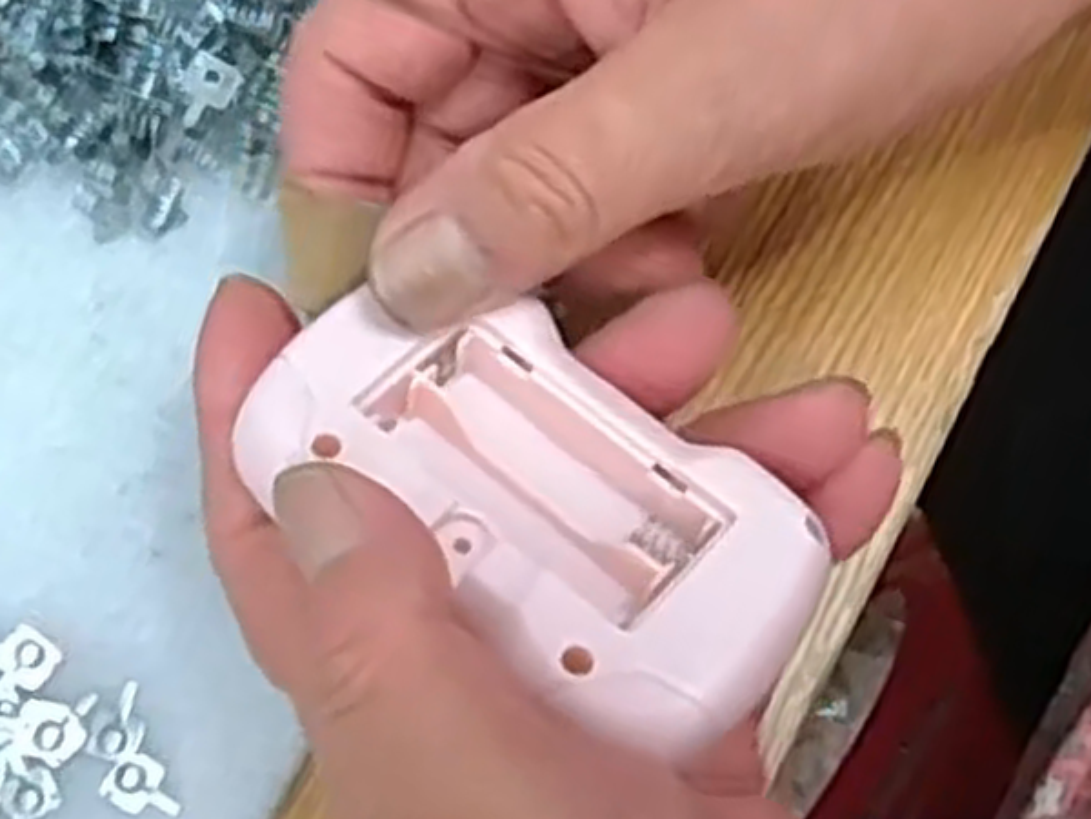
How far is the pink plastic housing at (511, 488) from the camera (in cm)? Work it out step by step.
Edge pixels: (296, 333), (786, 665)
True size ≈ 8.9 cm
Size in the image = √((786 - 296)² + (665 - 333)²) = 592 px
Focal length ≈ 1410 px
Depth = focal length × true size / size in the image = 1410 × 8.9 / 592 = 21.2 cm
